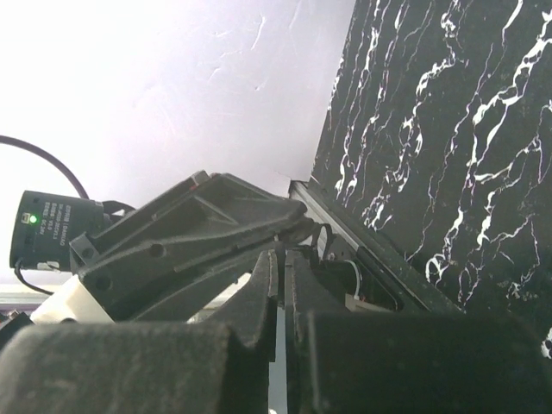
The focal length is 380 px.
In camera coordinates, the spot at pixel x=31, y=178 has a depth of 26 inches.
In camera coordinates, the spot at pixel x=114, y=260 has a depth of 8 inches.
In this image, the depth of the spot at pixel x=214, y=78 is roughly 27 inches.
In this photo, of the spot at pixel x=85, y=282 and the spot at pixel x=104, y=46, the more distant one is the spot at pixel x=104, y=46.
